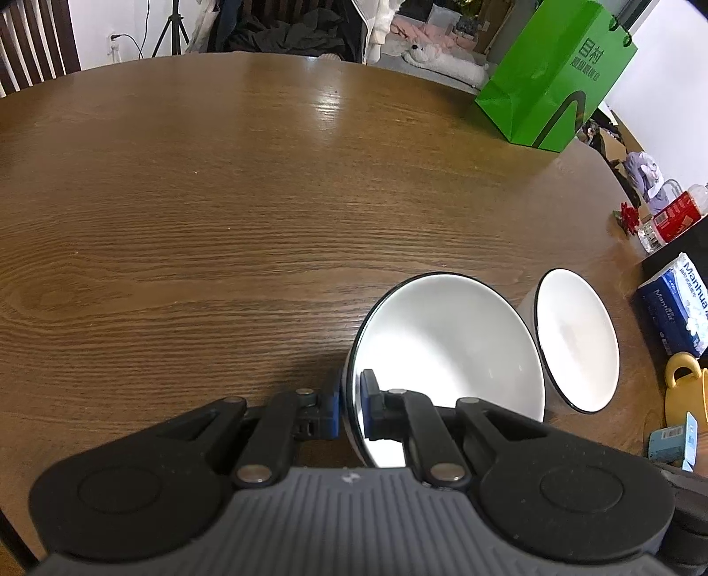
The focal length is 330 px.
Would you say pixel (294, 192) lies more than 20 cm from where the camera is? yep
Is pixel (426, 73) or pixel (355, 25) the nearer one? pixel (355, 25)
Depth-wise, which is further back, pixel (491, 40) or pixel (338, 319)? pixel (491, 40)
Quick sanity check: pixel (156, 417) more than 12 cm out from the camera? yep
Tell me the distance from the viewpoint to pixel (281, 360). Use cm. 21
